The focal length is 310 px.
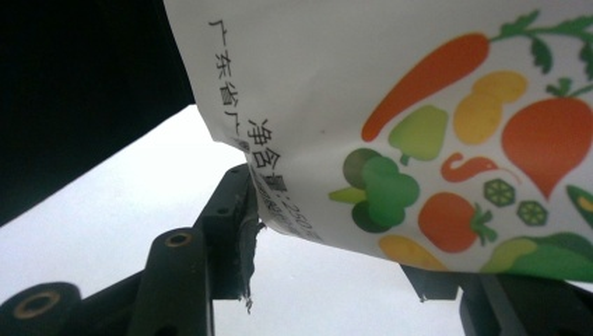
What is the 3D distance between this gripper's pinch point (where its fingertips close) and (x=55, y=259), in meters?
0.27

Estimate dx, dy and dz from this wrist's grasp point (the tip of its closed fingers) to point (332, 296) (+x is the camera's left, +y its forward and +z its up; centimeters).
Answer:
(-1.4, 8.1, -7.5)

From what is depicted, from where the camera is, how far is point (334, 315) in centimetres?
18.2

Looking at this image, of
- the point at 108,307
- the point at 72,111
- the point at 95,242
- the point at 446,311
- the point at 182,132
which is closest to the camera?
the point at 108,307

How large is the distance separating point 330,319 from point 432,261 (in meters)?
0.13

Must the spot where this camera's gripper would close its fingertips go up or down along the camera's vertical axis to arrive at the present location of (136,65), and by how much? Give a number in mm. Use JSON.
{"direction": "up", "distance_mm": 352}

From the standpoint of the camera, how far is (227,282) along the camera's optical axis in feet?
0.28

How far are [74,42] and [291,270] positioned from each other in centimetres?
101.7

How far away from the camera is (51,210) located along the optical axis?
0.33 meters

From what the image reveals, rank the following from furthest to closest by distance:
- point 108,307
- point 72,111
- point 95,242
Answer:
point 72,111 > point 95,242 > point 108,307

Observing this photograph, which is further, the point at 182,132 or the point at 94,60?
the point at 94,60

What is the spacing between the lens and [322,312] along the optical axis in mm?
185

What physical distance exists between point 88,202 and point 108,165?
7.9 centimetres

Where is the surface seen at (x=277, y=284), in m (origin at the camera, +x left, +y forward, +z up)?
(0.012, 0.206, -0.079)

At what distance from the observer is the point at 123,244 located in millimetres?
264

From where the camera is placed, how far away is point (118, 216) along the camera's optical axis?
0.986ft

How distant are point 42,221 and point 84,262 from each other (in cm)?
10.4

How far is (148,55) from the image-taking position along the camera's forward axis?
1.02 m

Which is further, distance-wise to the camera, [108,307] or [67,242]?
[67,242]

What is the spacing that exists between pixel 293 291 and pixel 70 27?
1.03 meters

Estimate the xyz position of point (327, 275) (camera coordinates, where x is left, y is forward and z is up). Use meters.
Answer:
(-0.022, 0.207, -0.073)

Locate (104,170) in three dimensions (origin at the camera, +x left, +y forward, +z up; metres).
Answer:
(0.245, 0.387, -0.003)

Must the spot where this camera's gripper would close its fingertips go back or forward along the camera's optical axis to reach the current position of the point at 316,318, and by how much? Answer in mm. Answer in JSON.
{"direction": "forward", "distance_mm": 70}

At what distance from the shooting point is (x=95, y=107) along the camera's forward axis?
38.12 inches

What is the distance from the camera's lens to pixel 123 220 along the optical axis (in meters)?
0.29

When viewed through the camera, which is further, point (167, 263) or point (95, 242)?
point (95, 242)

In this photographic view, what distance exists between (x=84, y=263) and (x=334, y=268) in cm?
20.6
